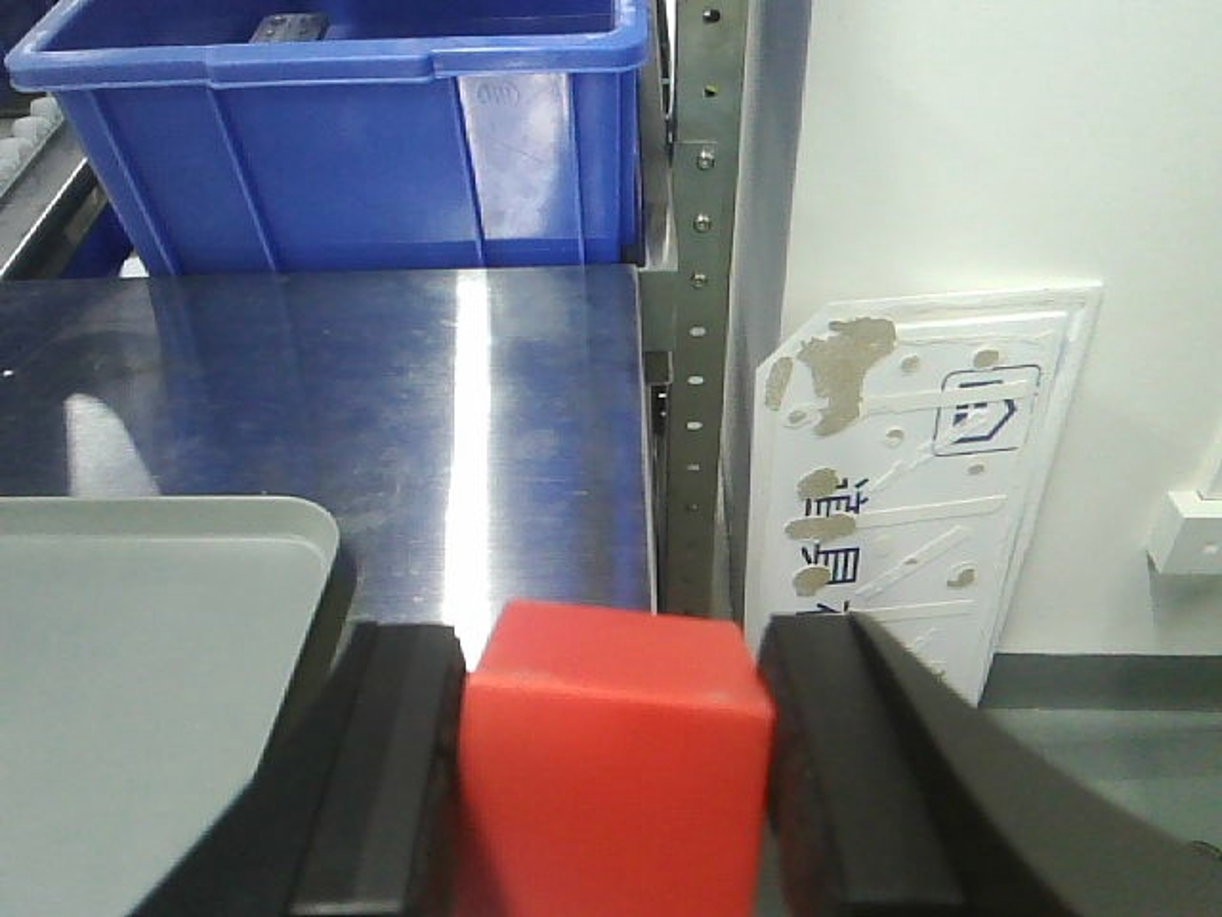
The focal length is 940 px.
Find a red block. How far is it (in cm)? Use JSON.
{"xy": [608, 767], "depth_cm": 9.8}
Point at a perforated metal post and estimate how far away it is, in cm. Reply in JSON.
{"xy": [697, 287], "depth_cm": 77.3}
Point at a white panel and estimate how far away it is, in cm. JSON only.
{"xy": [917, 480], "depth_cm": 97.9}
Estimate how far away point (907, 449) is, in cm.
95.6
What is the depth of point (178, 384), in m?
0.517
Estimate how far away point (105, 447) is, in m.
0.474
